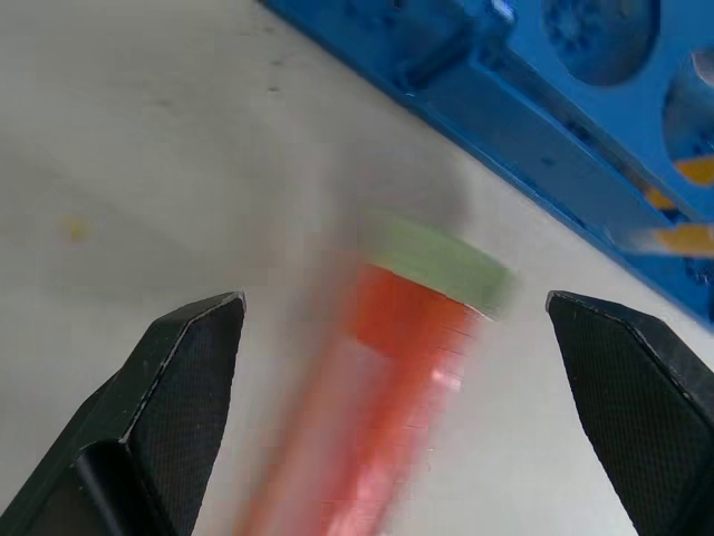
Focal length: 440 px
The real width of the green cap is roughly 0.016 metres.
